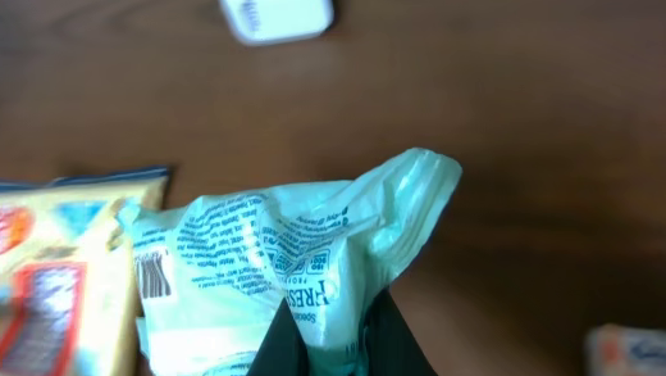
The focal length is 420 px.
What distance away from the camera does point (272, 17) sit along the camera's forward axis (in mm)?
339

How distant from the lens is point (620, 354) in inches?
8.06

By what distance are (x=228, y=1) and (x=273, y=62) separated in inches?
2.42

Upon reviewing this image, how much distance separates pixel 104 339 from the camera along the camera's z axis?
0.870ft

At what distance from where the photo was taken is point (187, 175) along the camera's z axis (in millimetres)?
337

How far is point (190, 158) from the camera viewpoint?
0.34 meters

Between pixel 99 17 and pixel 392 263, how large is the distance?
0.50 metres

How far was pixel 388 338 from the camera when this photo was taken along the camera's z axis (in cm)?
7.2

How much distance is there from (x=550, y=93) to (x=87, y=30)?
18.28 inches

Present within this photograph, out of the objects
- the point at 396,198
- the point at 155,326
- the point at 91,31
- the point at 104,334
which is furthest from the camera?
the point at 91,31

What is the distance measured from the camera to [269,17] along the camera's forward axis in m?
0.34

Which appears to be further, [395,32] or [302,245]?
[395,32]

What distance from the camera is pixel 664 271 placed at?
0.24m

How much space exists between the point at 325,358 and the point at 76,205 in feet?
0.94

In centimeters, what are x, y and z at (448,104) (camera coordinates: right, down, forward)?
(8.8, -6.3, 31.5)

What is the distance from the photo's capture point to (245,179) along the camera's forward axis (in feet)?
1.06

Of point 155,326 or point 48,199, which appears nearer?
point 155,326

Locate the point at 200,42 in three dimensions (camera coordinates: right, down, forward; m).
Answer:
(-0.130, -0.142, 0.400)

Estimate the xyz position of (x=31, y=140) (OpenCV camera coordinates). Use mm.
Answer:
(-291, -46, 393)

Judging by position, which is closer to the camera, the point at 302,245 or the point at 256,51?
the point at 302,245

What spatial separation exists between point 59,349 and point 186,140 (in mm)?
176

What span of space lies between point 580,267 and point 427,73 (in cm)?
17.6

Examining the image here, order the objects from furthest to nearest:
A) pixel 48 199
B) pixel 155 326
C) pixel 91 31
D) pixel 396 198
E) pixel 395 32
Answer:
pixel 91 31 > pixel 395 32 > pixel 48 199 > pixel 155 326 > pixel 396 198
